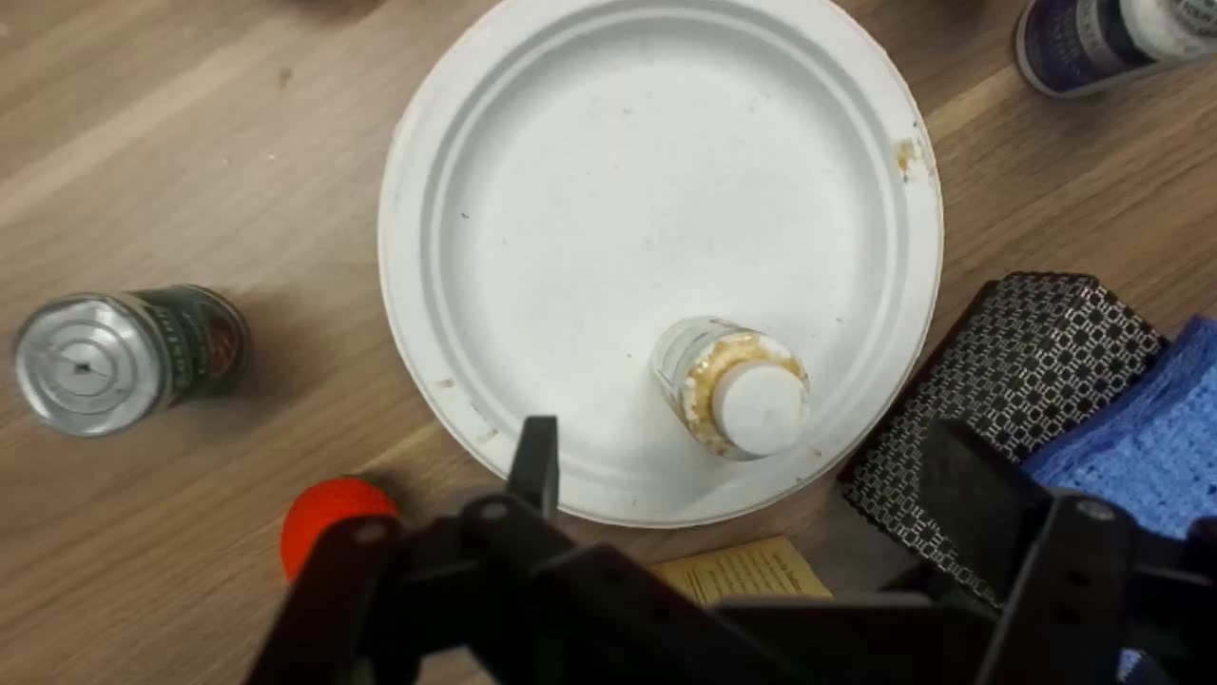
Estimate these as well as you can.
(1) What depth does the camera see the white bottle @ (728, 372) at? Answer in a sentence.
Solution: From the lens, the white bottle @ (728, 372) is about 198 mm away.
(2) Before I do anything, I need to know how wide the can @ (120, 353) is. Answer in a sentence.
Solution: The can @ (120, 353) is approximately 38 mm in width.
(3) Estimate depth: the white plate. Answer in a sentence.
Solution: From where the picture was taken, the white plate is about 278 mm away.
